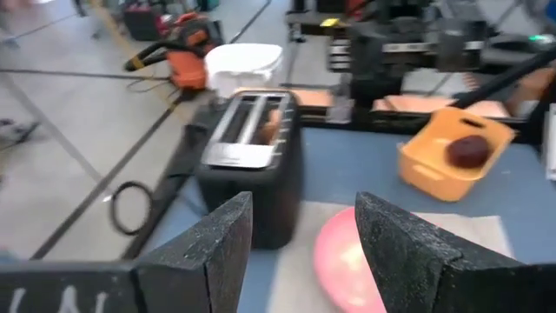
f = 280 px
What's the distance from my viewpoint to the toast slice seen at (271, 124), in cm? Answer in JSON.
Answer:
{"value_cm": 43.1}
How far does the camera sit from the spot at pixel (240, 217), in cm? Answer in JSON.
Answer:
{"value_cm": 8.4}
Report the depth value at the spot at pixel (241, 258). Answer in cm. Answer in JSON.
Answer:
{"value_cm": 8.8}
Depth-wise, which is further back, the spot at pixel (126, 12) or the spot at pixel (260, 180)? Answer in JSON.
Answer:
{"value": "spot at pixel (126, 12)"}
The toast slice seen at (271, 124) to the spot at pixel (240, 217), how far, in cm? Answer in JSON.
Answer:
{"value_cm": 35.4}
